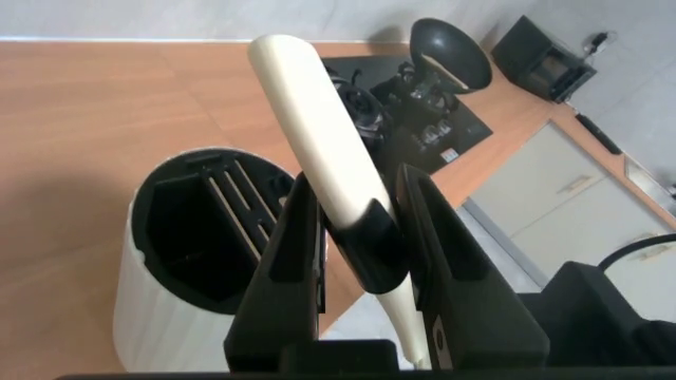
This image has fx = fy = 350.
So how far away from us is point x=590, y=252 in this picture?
162.8 centimetres
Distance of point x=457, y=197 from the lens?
71.6 centimetres
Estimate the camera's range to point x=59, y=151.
41.3 centimetres
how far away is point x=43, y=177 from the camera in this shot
38.6 centimetres
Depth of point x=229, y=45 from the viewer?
68.3 centimetres
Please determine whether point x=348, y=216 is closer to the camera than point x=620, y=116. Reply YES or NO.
YES
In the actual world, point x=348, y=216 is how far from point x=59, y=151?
46.8 centimetres
